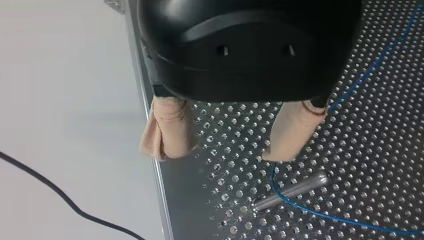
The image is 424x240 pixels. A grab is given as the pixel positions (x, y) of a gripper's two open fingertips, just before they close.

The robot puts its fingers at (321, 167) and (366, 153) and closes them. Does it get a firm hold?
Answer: No

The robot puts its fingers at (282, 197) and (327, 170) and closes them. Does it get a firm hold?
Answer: Yes

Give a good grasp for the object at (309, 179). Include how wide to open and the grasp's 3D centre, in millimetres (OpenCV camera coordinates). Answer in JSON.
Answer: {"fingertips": [[297, 167], [312, 205]], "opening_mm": 36, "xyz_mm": [80, 51, 274]}

